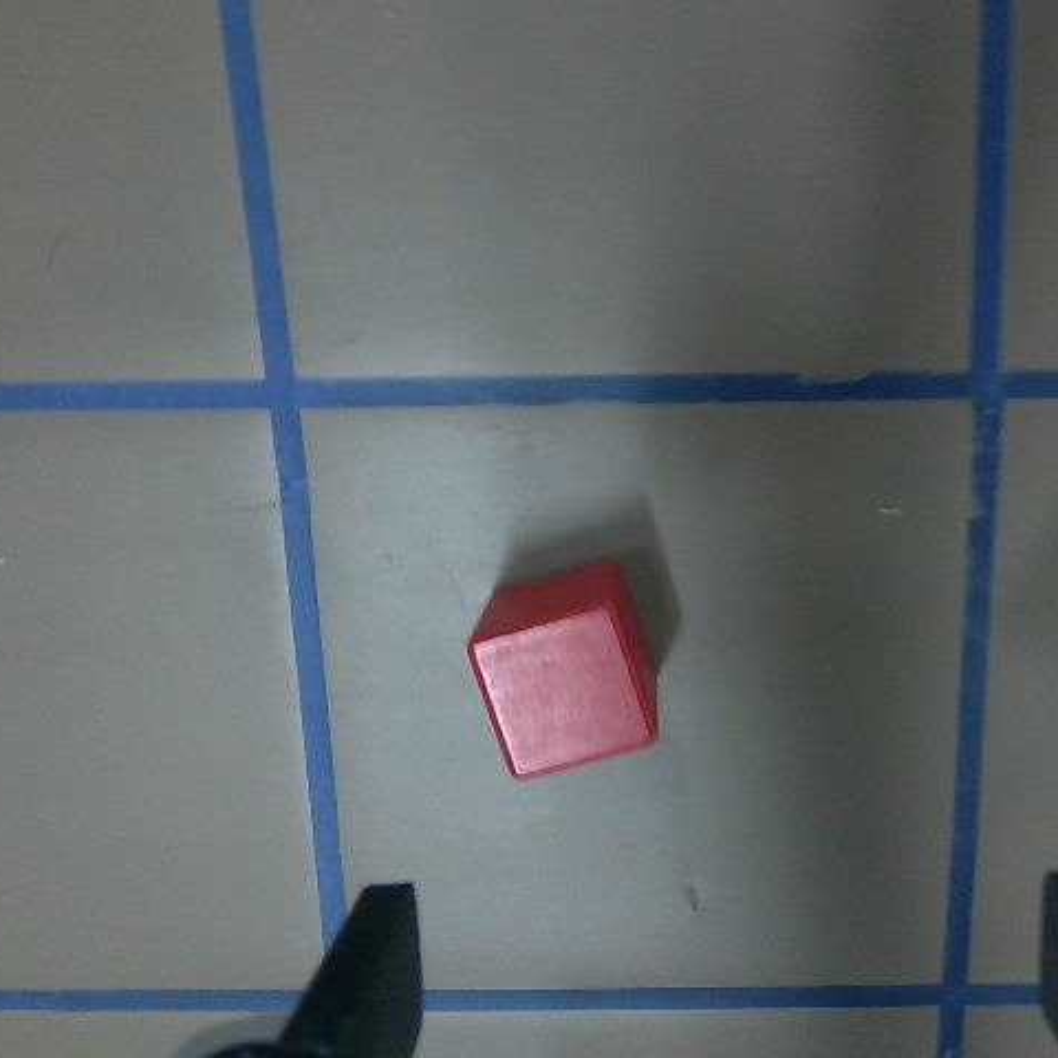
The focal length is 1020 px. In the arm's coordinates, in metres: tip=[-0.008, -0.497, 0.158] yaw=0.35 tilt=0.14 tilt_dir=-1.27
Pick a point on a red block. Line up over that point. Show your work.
Red block: at (560, 655)
Where the gripper would land: (684, 578)
Offset right in the image ≈ -0.038 m
Offset up in the image ≈ -0.014 m
Image right, in the arm's axes = (cos(yaw), sin(yaw)) = (cos(0.35), sin(0.35)) = (0.939, 0.343)
Image up, in the arm's axes = (-sin(yaw), cos(yaw)) = (-0.343, 0.939)
Move = offset right × image right + offset up × image up = -0.038 × (0.939, 0.343) + (-0.014) × (-0.343, 0.939) = (-0.031, -0.026) m
New position = tip + move = (-0.008, -0.497) + (-0.031, -0.026) = (-0.039, -0.523) m
Length of the move = √((-0.031)² + (-0.026)²) = 0.040 m
Lined up already (within 0.02 m)? 0.040 ≥ 0.02, so no
